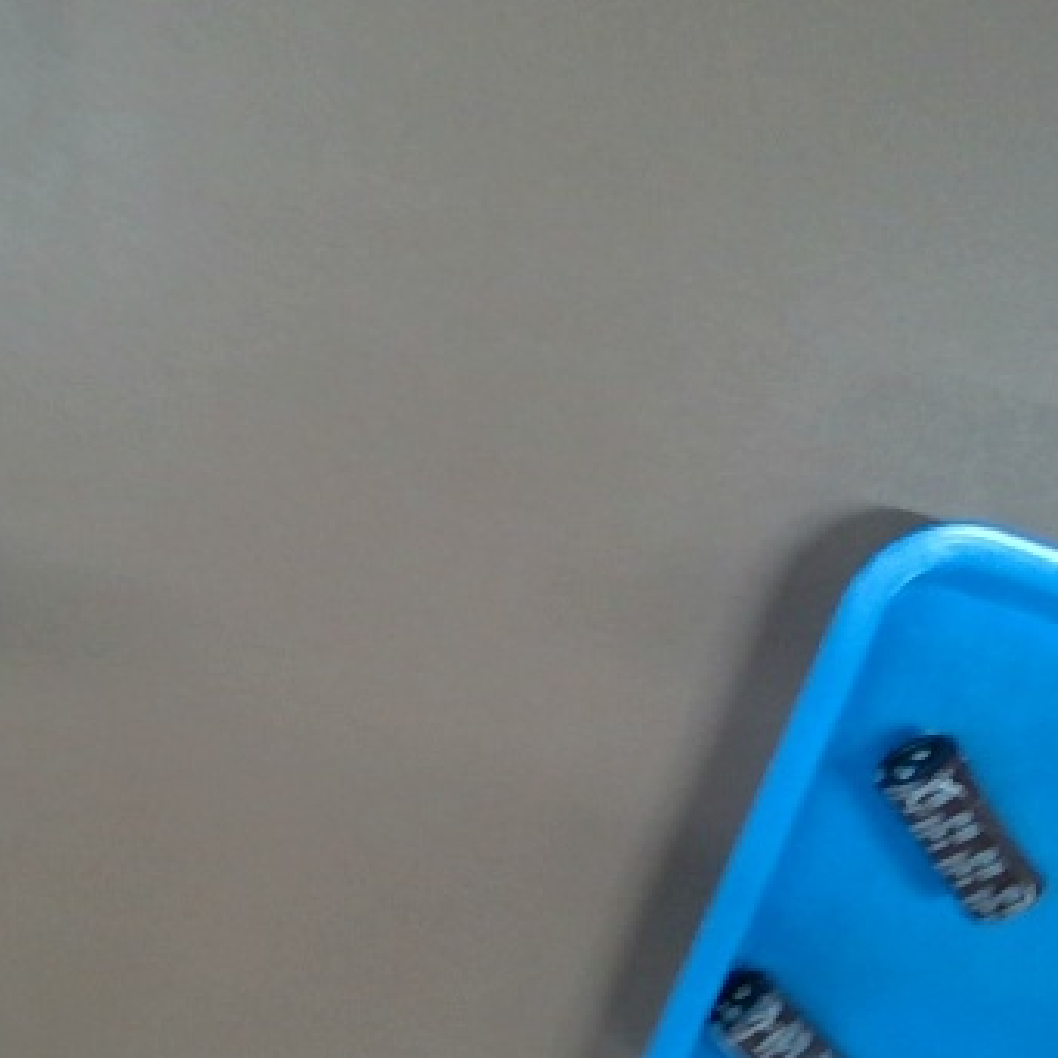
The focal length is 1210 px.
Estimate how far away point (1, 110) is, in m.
0.394
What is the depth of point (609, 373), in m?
0.400
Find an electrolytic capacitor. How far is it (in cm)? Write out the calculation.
Position in the image: (926, 780)
Endpoints: (904, 746), (1013, 916)
Span in pixels = √((1013 - 904)² + (916 - 746)²) = 202 px
Actual span ≈ 6.6 cm
Distance from the camera = focal length × actual span / span in pixels = 1210 × 6.6 / 202 = 39.5 cm
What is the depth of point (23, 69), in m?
0.390
